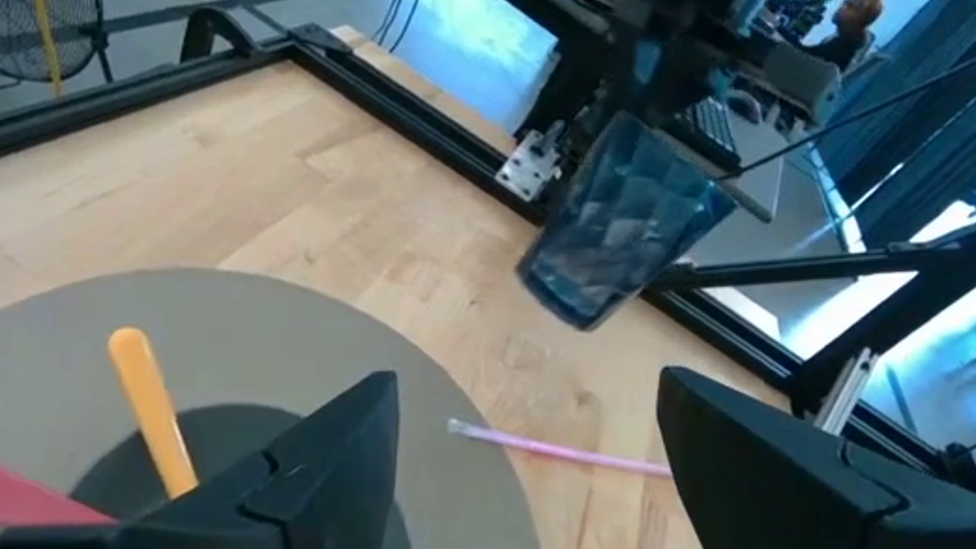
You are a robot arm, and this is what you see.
Could you tell me the width of the tumbler? To fit around the tumbler, the fingers should spread 7.4 centimeters.
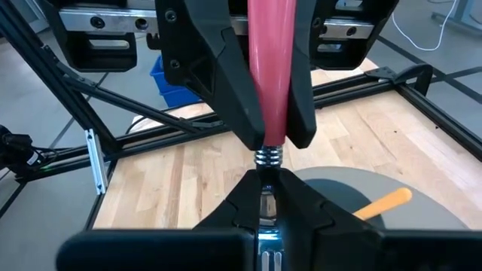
Could you tell me the width of the coiled collar? To fit around the coiled collar, the fingers should spread 1.1 centimeters.
